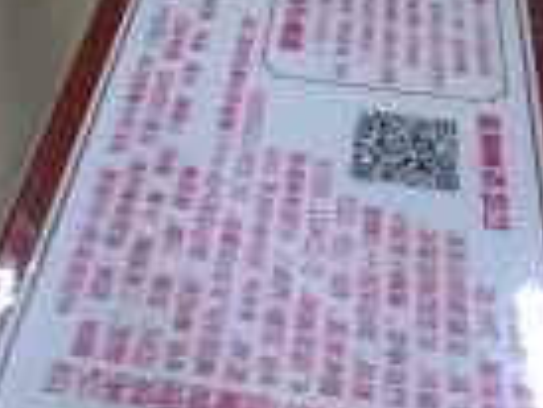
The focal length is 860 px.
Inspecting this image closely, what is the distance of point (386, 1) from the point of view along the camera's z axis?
13.6 cm

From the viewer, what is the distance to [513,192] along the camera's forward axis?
0.090 m

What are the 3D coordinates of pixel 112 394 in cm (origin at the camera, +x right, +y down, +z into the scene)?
(-1.3, 1.6, 6.9)

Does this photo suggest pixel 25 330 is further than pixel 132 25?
No

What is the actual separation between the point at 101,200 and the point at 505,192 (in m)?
0.041

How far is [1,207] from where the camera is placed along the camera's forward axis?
0.596 feet

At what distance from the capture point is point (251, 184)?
3.43 inches

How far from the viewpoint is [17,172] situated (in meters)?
0.188

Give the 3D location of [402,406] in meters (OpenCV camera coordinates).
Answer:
(0.011, 0.017, 0.071)

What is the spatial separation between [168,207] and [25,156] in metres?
0.118

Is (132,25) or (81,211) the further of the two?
(132,25)

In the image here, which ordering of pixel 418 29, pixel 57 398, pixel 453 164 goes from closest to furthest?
pixel 57 398, pixel 453 164, pixel 418 29

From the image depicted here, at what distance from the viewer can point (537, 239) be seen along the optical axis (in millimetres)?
85

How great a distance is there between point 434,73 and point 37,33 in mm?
140

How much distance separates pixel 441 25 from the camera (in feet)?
0.407

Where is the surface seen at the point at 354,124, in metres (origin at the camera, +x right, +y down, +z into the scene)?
(0.009, -0.008, 0.096)

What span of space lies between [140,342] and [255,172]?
2.4cm

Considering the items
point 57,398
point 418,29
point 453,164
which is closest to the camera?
point 57,398

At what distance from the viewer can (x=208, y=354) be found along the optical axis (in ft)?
0.239

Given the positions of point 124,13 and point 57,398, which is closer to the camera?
point 57,398

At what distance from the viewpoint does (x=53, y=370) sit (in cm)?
7.1
